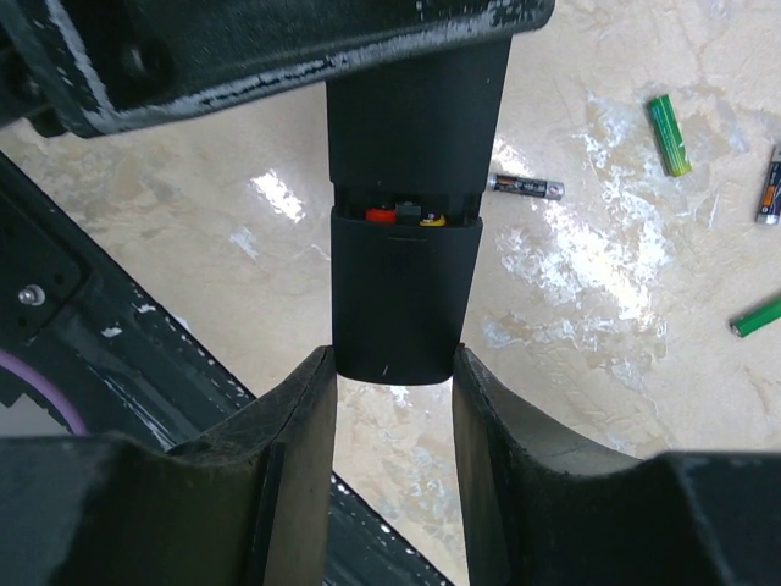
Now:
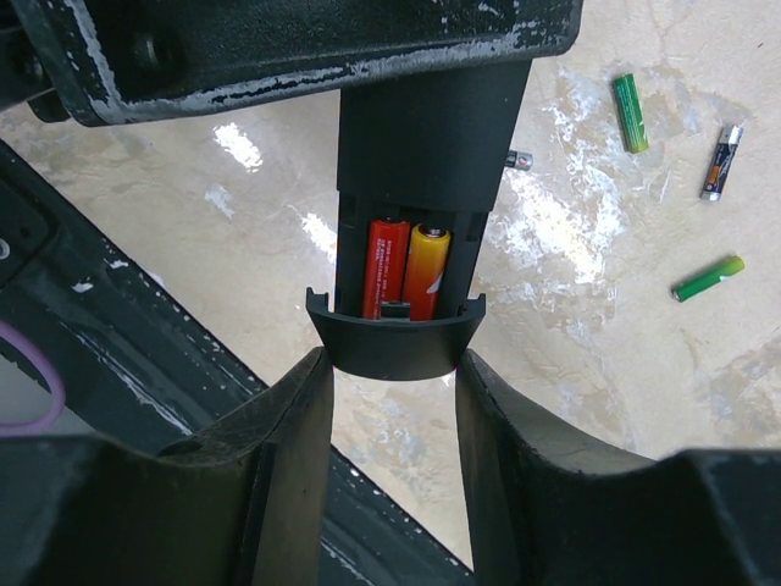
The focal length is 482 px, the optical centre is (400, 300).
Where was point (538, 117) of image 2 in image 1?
[568, 145]
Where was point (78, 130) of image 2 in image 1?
[112, 179]
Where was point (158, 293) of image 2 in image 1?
[183, 337]
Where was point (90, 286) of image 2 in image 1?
[119, 331]
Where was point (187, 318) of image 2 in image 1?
[212, 362]
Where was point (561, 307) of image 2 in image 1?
[605, 345]
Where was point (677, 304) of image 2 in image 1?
[738, 340]
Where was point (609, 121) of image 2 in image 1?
[646, 145]
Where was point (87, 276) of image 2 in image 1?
[115, 321]
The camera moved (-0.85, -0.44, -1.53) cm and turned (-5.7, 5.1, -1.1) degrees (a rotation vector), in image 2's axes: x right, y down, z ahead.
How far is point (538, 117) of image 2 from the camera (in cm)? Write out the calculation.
Same point in image 1: (568, 145)
Lens distortion: small
Corrected for the turn = (568, 145) rotated by (5.7, -5.1, 1.1) degrees = (530, 98)
Parallax in y = 98 − 117 = -19 px
Pixels from centre = 98 − 300 = -202 px
Depth = (focal length × move down − pixels from centre × move ahead) / parallax = (482 × (-0.44) − (-202) × (-1.53)) / (-19) = (-212.08 − 309.06) / (-19) = -521.14 / (-19) = 27.4 cm
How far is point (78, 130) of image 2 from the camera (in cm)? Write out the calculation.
Same point in image 1: (112, 179)
Lens distortion: small
Corrected for the turn = (112, 179) rotated by (5.7, -5.1, 1.1) degrees = (43, 111)
Parallax in x = 43 − 78 = -35 px
Pixels from centre = 43 − 400 = -357 px
Depth = (focal length × move right − pixels from centre × move ahead) / parallax = (482 × (-0.85) − (-357) × (-1.53)) / (-35) = (-409.7 − 546.21) / (-35) = -955.91 / (-35) = 27.3 cm
